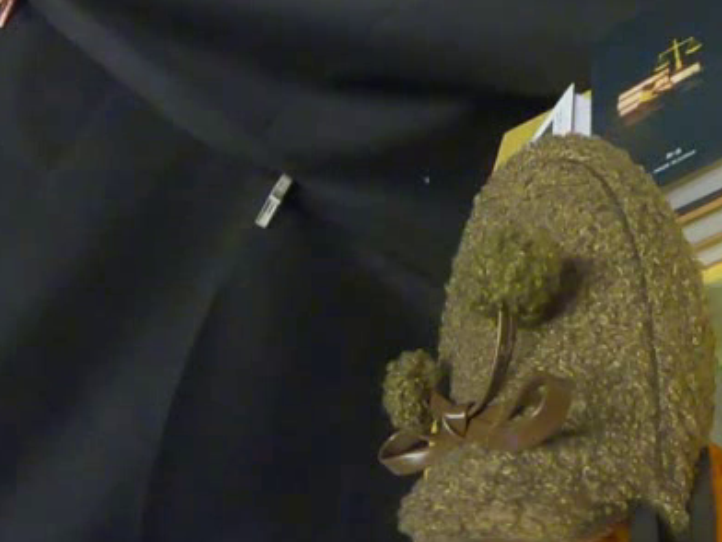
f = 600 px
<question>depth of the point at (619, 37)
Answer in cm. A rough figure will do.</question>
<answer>54 cm</answer>
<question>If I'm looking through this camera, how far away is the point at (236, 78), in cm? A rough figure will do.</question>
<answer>105 cm</answer>
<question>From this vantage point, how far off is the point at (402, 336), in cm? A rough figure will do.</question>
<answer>123 cm</answer>
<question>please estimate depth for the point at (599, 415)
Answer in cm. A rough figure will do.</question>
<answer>12 cm</answer>
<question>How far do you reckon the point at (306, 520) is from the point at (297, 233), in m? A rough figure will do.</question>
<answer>0.61 m</answer>
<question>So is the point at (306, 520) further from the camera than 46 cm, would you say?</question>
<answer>Yep</answer>
